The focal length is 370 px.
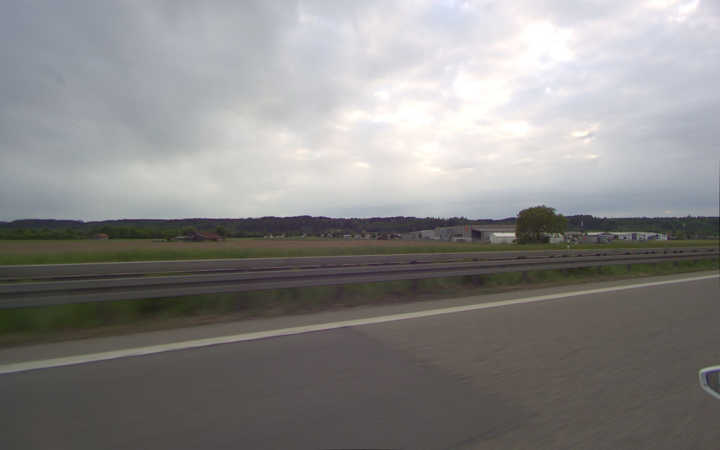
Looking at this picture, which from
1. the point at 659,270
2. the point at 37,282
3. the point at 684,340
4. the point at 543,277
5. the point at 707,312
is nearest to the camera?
the point at 684,340

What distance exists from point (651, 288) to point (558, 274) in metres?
2.33

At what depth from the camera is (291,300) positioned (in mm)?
7265

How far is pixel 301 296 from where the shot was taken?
7231 millimetres

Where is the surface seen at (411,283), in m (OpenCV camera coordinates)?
(1.20, 1.32, 9.10)

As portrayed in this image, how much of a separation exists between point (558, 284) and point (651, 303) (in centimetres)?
261

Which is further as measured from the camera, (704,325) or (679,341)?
(704,325)

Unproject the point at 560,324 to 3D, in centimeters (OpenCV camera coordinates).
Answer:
(321, 151, 598)

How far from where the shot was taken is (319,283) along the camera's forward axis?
6.99 metres

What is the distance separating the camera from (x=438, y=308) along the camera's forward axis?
7.06 m

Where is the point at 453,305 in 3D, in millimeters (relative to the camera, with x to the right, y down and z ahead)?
(1822, 1490, 7394)

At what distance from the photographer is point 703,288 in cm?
1001

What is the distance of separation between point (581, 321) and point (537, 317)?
665 millimetres

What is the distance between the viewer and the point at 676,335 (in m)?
5.46

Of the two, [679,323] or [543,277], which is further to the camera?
[543,277]

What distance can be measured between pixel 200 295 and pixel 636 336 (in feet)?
21.7

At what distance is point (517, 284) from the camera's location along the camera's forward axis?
10.1 meters

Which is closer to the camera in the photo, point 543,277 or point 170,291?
point 170,291

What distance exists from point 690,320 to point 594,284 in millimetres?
4205

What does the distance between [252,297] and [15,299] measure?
11.3ft

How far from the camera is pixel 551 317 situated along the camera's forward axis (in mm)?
6363

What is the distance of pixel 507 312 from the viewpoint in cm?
682

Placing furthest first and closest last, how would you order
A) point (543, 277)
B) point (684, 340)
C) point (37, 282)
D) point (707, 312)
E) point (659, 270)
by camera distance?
point (659, 270) > point (543, 277) > point (707, 312) > point (37, 282) > point (684, 340)
